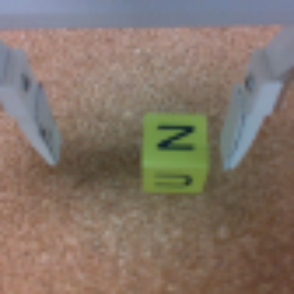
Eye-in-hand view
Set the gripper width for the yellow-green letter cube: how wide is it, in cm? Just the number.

3.3

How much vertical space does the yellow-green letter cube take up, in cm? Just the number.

3.5

